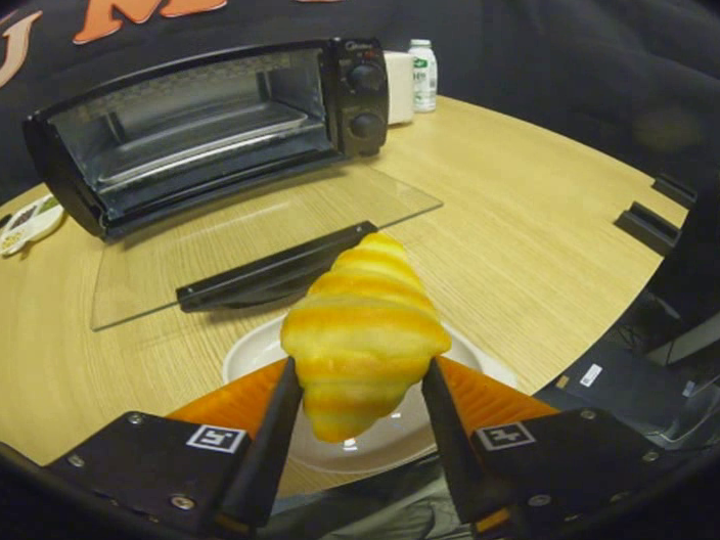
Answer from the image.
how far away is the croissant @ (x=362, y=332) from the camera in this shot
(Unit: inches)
I'd estimate 4.6 inches.

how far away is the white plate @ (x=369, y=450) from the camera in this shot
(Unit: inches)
I'd estimate 5.9 inches.

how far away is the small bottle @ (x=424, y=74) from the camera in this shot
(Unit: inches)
I'd estimate 19.3 inches.

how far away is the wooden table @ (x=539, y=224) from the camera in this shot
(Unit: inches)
I'd estimate 11.3 inches.

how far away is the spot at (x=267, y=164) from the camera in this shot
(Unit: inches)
I'd estimate 13.4 inches.

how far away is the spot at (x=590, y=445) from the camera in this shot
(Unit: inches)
I'd estimate 2.3 inches.

